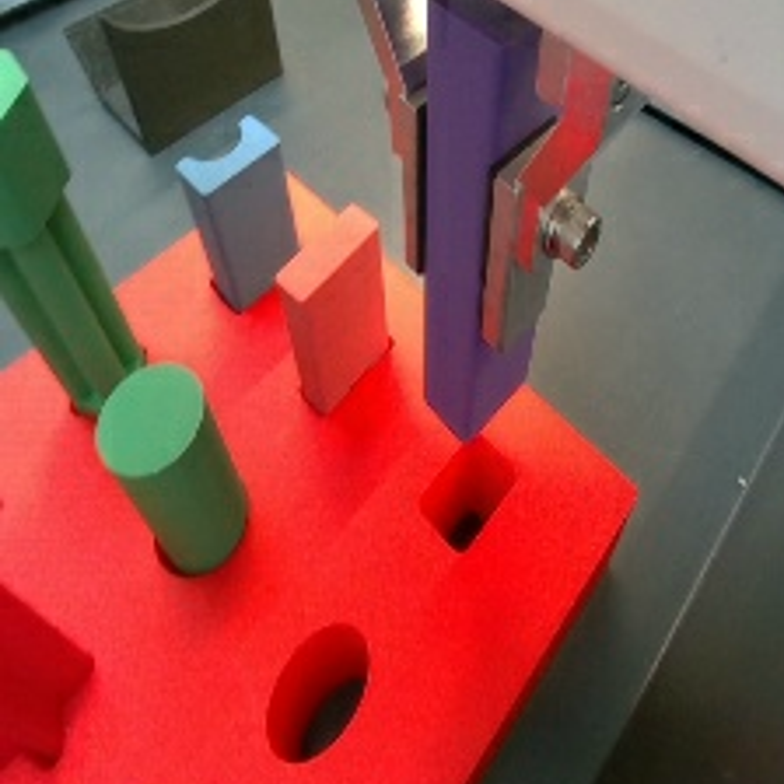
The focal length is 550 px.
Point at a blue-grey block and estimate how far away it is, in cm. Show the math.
Location: (239, 208)
Edge pixels: (200, 227), (286, 199)
Apparent span = √((286 − 200)² + (227 − 199)²) = 90 px
Actual span ≈ 3.8 cm
Distance from the camera = focal length × actual span / apparent span = 550 × 3.8 / 90 = 23.2 cm
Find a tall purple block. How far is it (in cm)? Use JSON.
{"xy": [484, 57], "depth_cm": 10.5}
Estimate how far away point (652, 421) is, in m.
0.286
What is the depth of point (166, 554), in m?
0.203
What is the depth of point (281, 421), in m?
0.227
